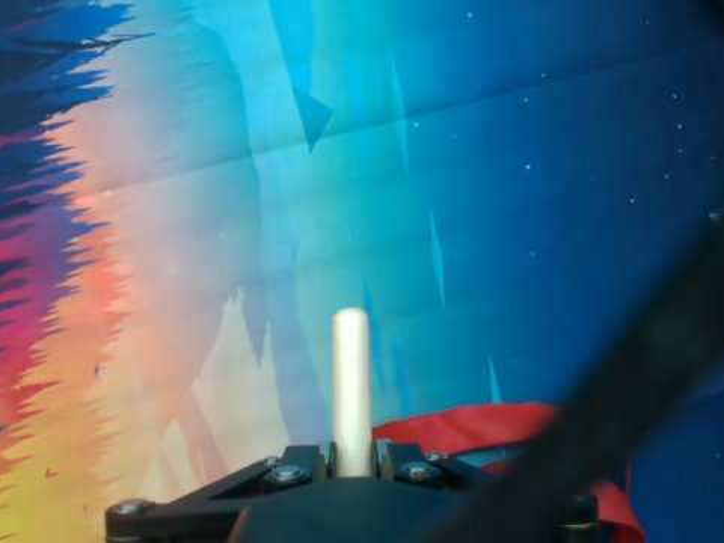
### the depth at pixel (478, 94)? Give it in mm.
Roughly 407 mm from the viewpoint.

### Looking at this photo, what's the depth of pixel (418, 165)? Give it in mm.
The depth is 403 mm.

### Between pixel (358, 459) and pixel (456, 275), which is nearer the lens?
Pixel (358, 459).

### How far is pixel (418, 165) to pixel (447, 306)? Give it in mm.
About 86 mm, straight-line.

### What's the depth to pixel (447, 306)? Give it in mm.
It's roughly 406 mm from the lens.

